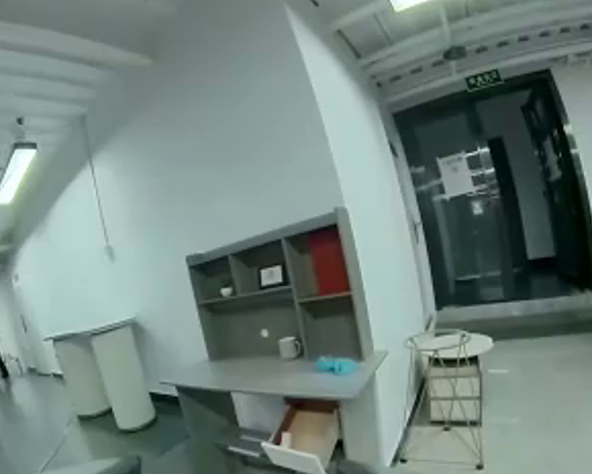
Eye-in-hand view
[request] What is the distance between the camera and point column 182, row 370? Measure in feet. Round it.
[reply] ~5 feet
[request] Is a grey desk visible?
[reply] yep
